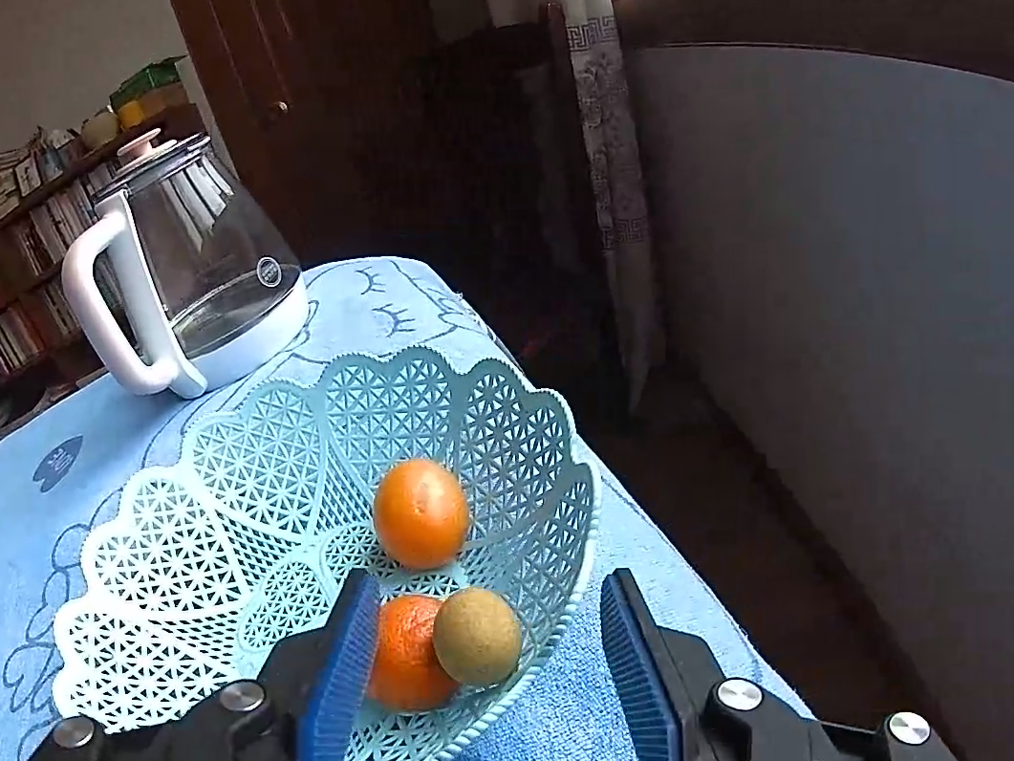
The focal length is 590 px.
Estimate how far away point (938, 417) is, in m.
0.490
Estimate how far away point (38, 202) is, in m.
1.442
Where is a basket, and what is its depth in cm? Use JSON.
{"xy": [263, 481], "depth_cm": 27.4}
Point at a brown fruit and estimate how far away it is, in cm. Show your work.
Pixel: (478, 636)
Endpoints: (433, 638), (524, 638)
Size in the image = 524 - 433 = 91 px
True size ~ 2.5 cm
Depth = focal length * true size / size in the image = 590 * 2.5 / 91 = 16.2 cm
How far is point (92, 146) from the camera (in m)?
1.383
